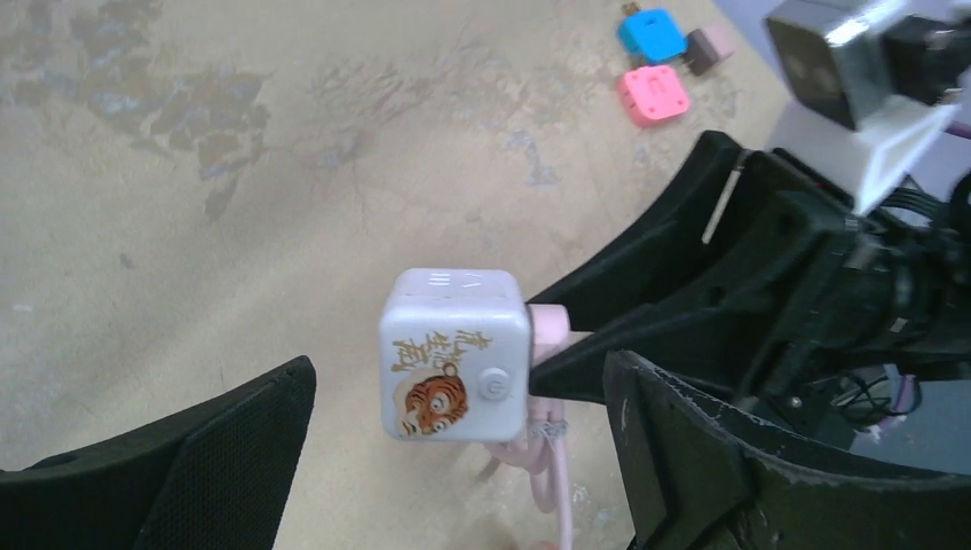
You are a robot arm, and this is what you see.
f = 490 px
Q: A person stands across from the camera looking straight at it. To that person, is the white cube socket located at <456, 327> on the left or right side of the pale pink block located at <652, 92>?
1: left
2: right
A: 2: right
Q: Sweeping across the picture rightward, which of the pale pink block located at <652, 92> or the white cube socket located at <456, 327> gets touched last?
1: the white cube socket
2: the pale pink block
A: 2: the pale pink block
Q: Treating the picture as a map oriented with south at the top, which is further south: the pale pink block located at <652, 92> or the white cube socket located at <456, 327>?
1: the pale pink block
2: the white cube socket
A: 1: the pale pink block
